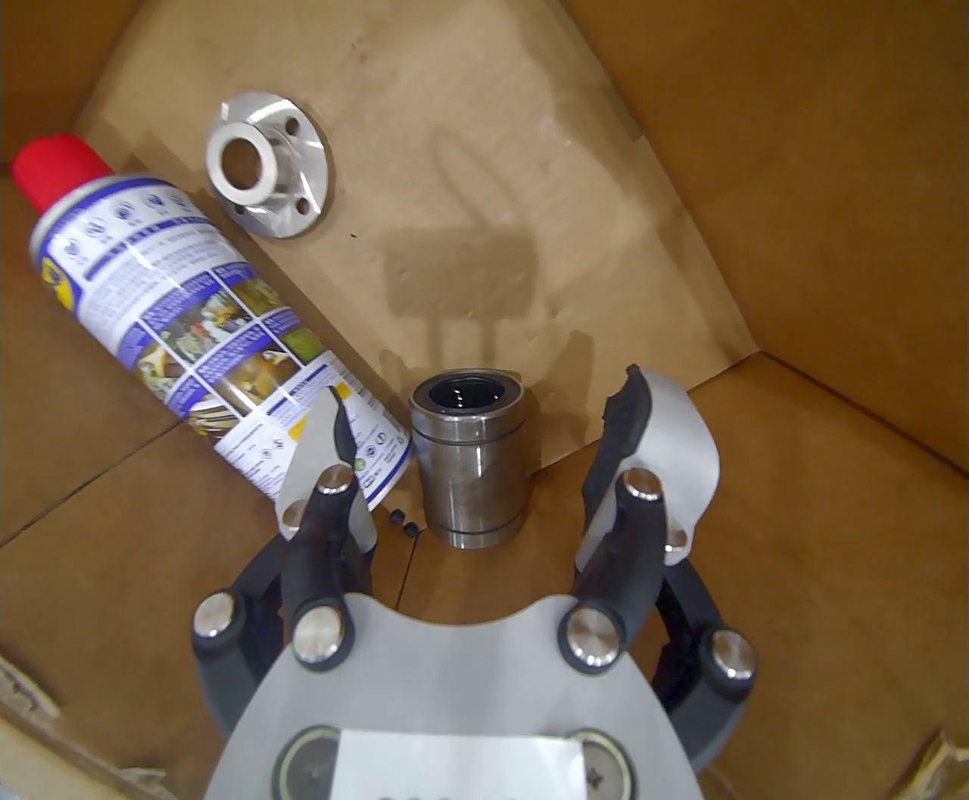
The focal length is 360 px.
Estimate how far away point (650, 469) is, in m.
0.081
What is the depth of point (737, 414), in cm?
14.6
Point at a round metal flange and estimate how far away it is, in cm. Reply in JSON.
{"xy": [284, 198], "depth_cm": 14.8}
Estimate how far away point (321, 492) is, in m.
0.082
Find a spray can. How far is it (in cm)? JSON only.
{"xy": [126, 251], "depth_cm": 11.8}
